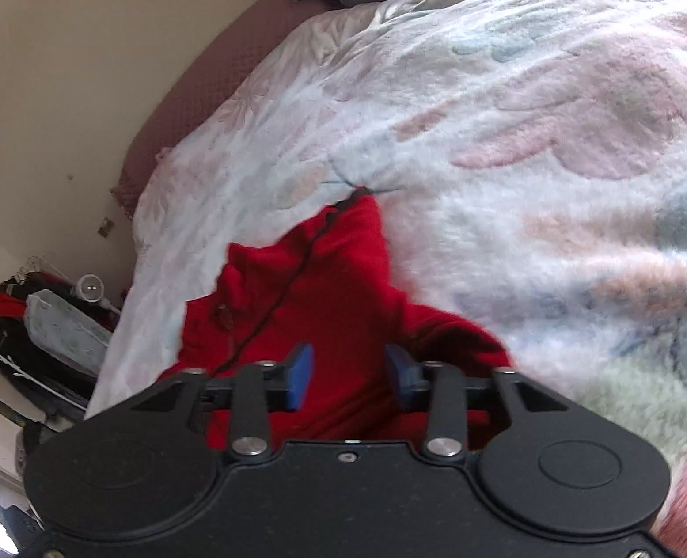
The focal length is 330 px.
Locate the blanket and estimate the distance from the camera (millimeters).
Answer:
(522, 165), 183 millimeters

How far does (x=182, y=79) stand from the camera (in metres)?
1.44

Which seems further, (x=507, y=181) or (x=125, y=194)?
(x=125, y=194)

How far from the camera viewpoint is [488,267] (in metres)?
0.16

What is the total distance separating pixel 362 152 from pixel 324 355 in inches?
9.43

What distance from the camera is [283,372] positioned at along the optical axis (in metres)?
0.10

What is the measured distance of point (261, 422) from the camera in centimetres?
6.6

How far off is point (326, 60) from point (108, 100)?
1.49m

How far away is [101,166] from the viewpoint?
164.5cm

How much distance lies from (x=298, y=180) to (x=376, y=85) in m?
0.22

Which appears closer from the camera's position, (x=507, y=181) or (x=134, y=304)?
(x=507, y=181)

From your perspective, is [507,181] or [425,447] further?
[507,181]

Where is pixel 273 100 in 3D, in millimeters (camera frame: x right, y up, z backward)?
(-273, 684, -1119)

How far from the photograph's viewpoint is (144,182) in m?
1.54

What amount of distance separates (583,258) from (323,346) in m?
0.15

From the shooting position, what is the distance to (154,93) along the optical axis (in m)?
1.50

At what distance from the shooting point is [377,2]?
1077mm

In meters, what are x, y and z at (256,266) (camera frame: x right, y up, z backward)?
(-0.087, 0.013, -0.325)
